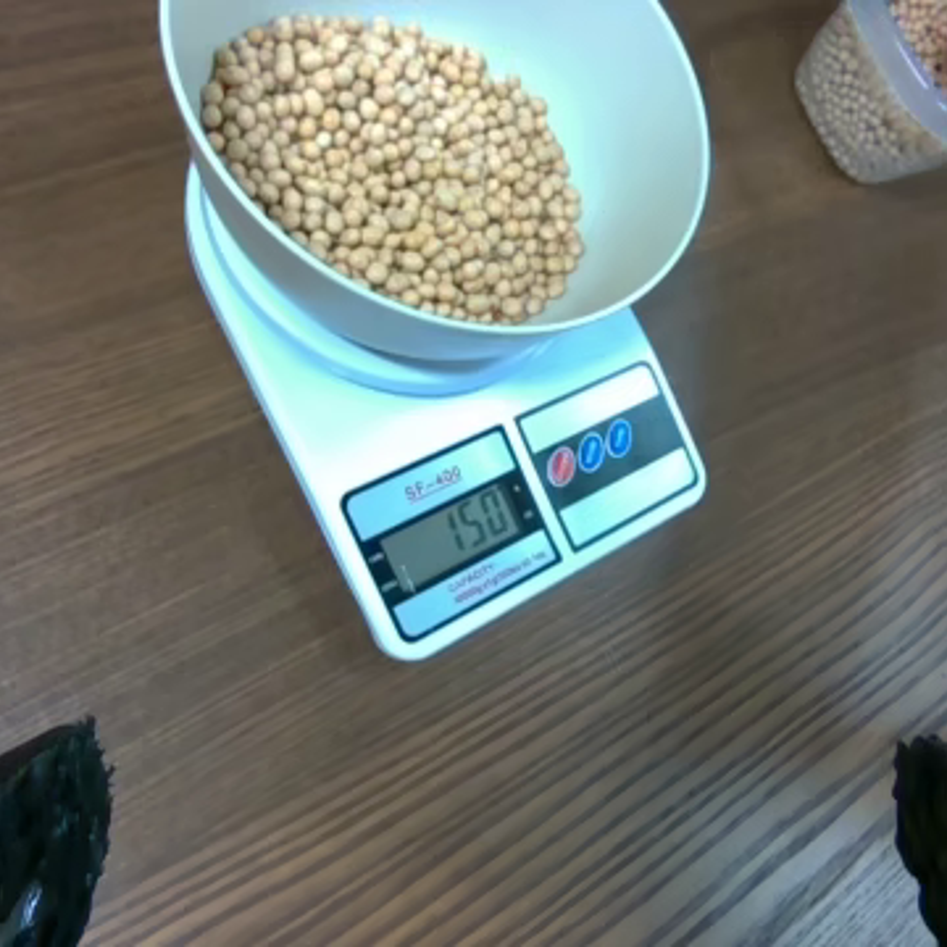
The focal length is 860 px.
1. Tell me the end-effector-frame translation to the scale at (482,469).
Left by 1.4 centimeters; down by 6.1 centimeters; forward by 20.6 centimeters
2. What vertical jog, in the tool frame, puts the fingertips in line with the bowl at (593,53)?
Up by 7.4 centimeters
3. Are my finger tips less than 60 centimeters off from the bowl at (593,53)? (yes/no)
Yes
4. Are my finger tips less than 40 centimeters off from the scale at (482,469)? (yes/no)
Yes
